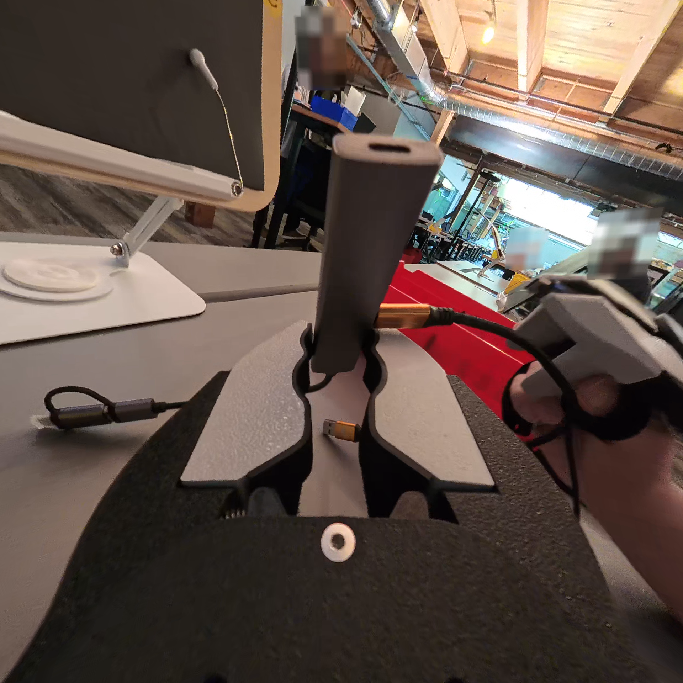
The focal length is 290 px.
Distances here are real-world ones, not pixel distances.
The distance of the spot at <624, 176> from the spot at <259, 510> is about 7027 millimeters.
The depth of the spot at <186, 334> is 284 millimeters.
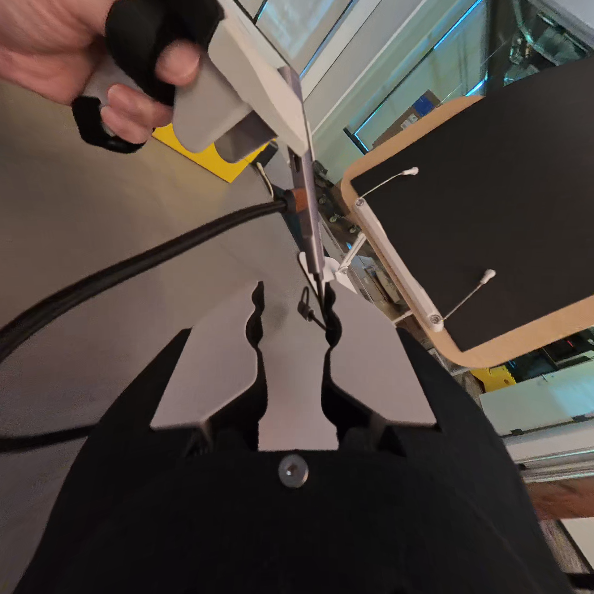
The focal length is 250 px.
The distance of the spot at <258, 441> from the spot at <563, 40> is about 4236 millimeters.
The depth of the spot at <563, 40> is 2376 millimeters.
